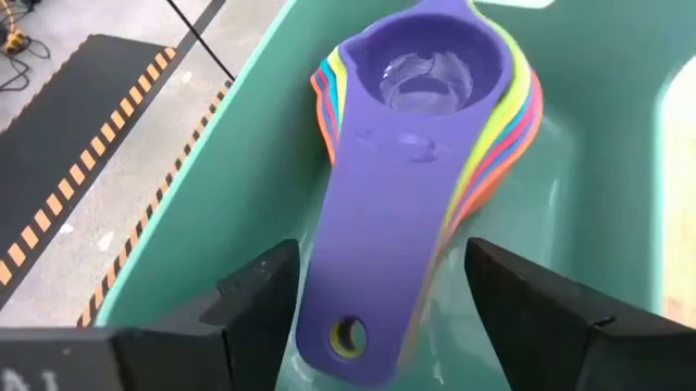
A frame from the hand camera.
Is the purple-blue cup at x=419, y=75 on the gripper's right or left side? Right.
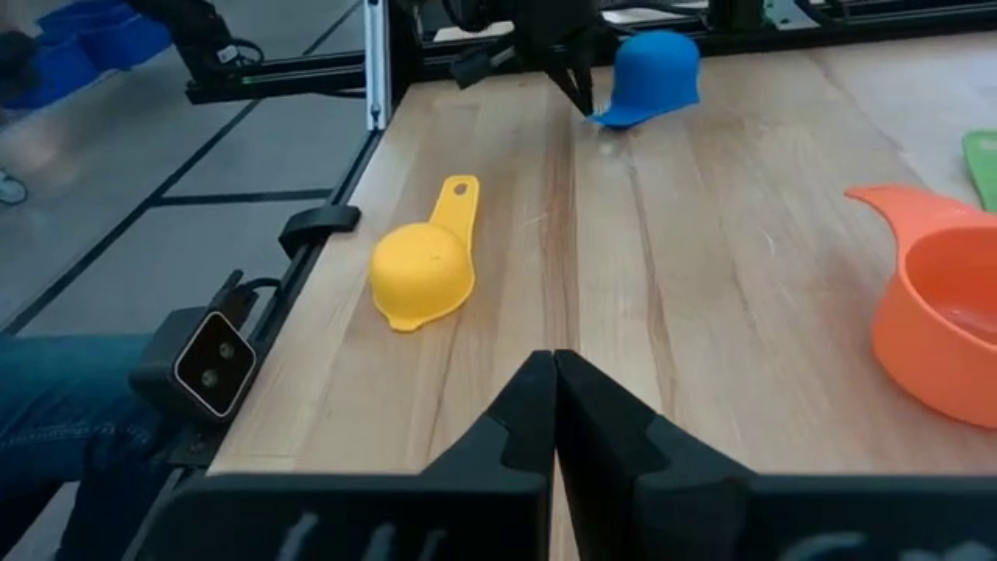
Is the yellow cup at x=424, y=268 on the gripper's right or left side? Left.
